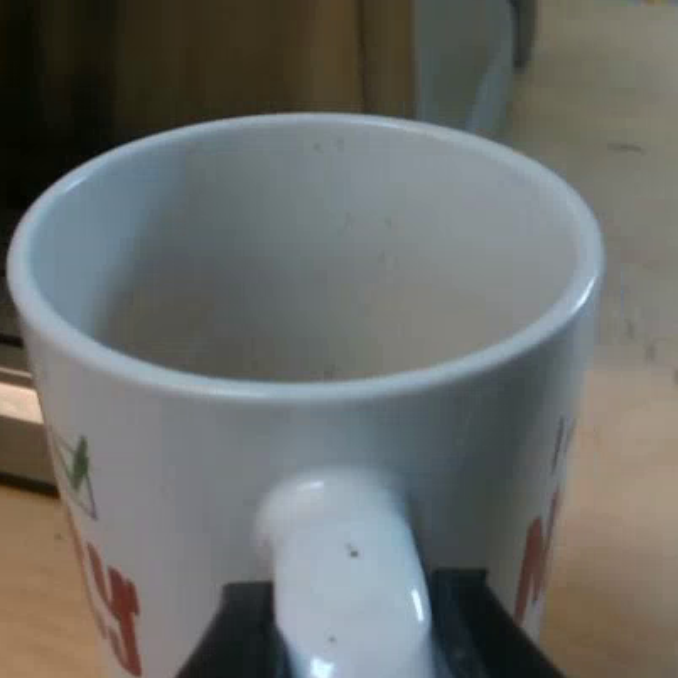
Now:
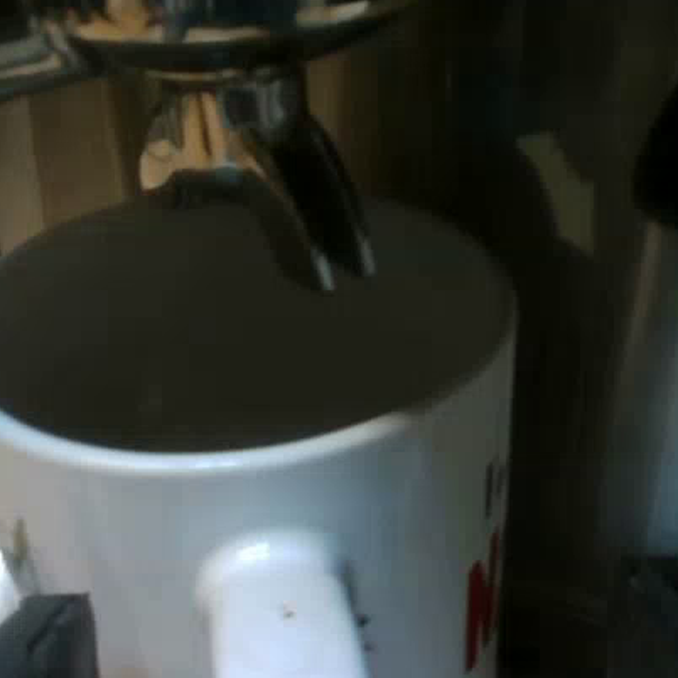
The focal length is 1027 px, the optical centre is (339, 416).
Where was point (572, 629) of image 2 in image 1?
[17, 175]
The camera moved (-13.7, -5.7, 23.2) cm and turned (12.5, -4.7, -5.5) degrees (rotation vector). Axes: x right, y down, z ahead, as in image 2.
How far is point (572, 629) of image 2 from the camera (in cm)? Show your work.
Same point in image 1: (17, 175)
Lens distortion: small
Without the rotation = (17, 175) rotated by (-12.5, 4.7, 5.5) degrees = (128, 382)
Disparity in x = 128 − 572 = -444 px
Pixels from centre = 128 − 339 = -211 px
Depth = (focal length × move right − pixels from centre × move ahead) / disparity = (1027 × (-13.7) − (-211) × 23.2) / (-444) = (-14069.9 − (-4895.2)) / (-444) = -9174.7 / (-444) = 20.7 cm
